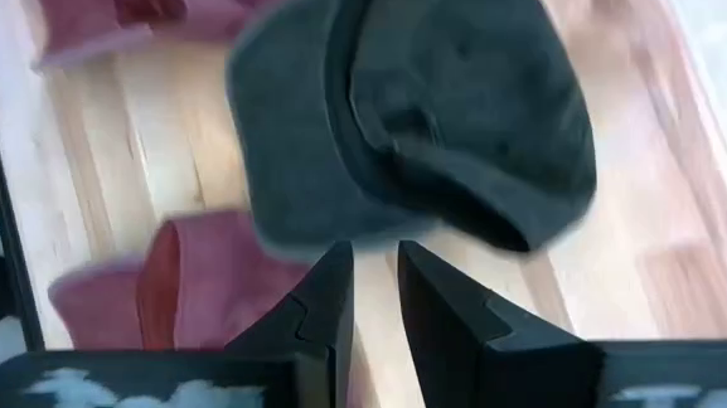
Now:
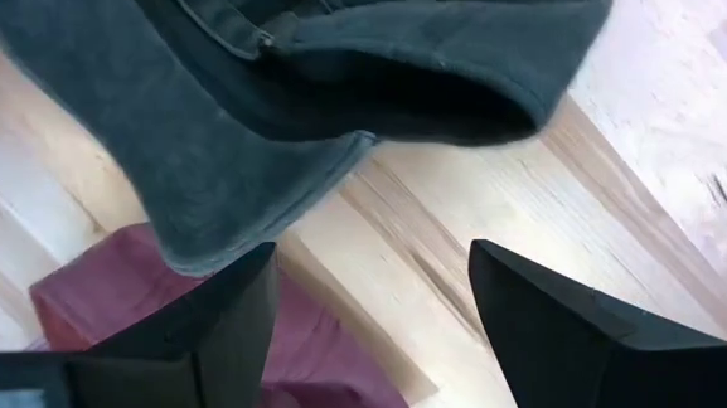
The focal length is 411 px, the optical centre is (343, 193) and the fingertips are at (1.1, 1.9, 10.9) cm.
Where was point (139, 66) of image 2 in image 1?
[303, 118]
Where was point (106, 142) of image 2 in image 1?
[246, 149]
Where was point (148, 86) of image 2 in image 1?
[302, 132]
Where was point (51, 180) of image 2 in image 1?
[187, 154]
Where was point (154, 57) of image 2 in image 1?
[316, 118]
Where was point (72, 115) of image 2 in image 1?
[236, 126]
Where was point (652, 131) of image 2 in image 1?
[587, 297]
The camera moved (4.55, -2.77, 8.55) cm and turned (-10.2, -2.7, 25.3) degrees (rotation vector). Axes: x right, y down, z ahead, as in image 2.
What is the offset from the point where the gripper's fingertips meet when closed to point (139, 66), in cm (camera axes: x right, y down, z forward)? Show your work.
Same point in image 1: (303, 118)
Lens distortion: small
Corrected for the turn = (303, 118) rotated by (10.2, 2.7, -25.3) degrees = (275, 64)
Disparity in x = 275 − 139 = 136 px
Pixels from centre = 275 − 343 = -68 px
Depth = (focal length × move right − pixels from centre × move ahead) / disparity = (411 × 4.55 − (-68) × 8.55) / 136 = (1870.05 − (-581.4)) / 136 = 2451.45 / 136 = 18.0 cm
Right of the camera = (x − centre x) × depth / focal length = (139 − 343) × 18.0 / 411 = -8.9 cm
Down from the camera = (y − centre y) × depth / focal length = (66 − 193) × 18.0 / 411 = -5.6 cm
Offset = (right, down, depth) − fingertips = (-8.9, -5.6, 18.0) − (1.1, 1.9, 10.9) = (-10.0, -7.5, 7.1) cm
Between the fingers? no
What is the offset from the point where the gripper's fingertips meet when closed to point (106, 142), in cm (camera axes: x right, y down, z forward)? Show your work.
Same point in image 1: (246, 149)
Lens distortion: small
Corrected for the turn = (246, 149) rotated by (10.2, 2.7, -25.3) degrees = (238, 119)
Disparity in x = 238 − 106 = 132 px
Pixels from centre = 238 − 343 = -105 px
Depth = (focal length × move right − pixels from centre × move ahead) / disparity = (411 × 4.55 − (-105) × 8.55) / 132 = (1870.05 − (-897.75)) / 132 = 2767.8 / 132 = 21.0 cm
Right of the camera = (x − centre x) × depth / focal length = (106 − 343) × 21.0 / 411 = -12.1 cm
Down from the camera = (y − centre y) × depth / focal length = (142 − 193) × 21.0 / 411 = -2.6 cm
Offset = (right, down, depth) − fingertips = (-12.1, -2.6, 21.0) − (1.1, 1.9, 10.9) = (-13.2, -4.5, 10.1) cm
Between the fingers? no
